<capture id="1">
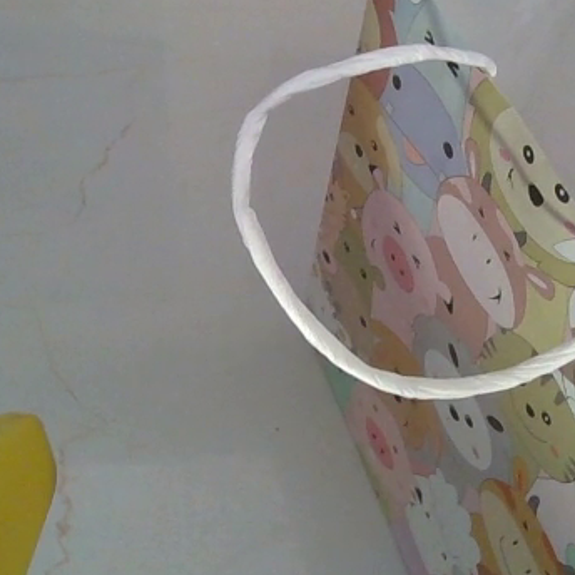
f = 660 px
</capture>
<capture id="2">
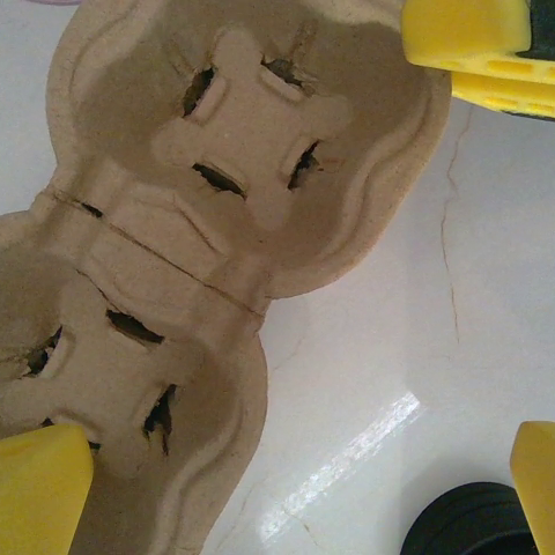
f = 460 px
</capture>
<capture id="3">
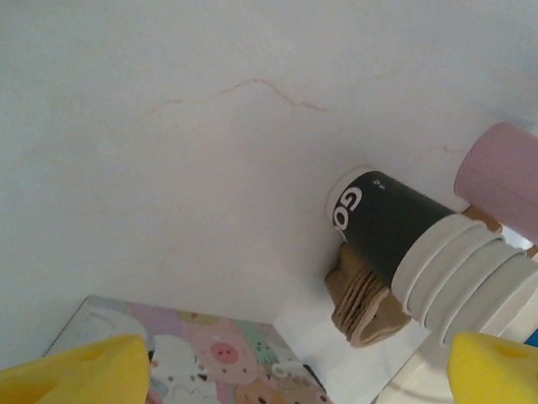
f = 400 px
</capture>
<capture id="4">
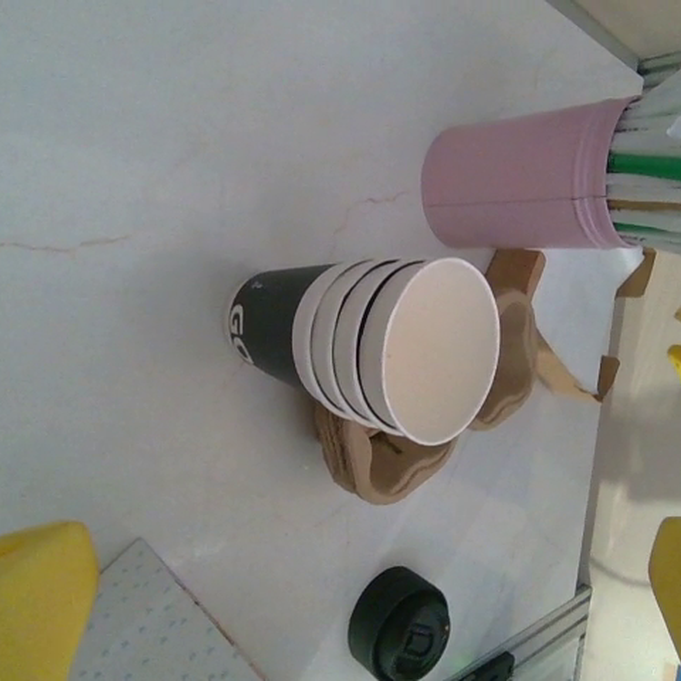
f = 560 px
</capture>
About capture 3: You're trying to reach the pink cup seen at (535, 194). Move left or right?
right
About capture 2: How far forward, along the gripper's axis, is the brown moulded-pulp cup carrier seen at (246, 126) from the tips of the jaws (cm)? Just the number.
10.7
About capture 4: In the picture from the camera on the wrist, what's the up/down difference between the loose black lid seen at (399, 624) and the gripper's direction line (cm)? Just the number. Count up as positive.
-33.6
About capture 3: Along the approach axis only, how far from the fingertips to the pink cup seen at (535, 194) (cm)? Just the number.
30.4
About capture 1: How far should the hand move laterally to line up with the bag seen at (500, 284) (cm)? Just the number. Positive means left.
-3.9
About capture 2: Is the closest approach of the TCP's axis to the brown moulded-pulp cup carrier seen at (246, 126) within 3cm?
no
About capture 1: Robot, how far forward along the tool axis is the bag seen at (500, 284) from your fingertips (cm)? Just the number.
10.5
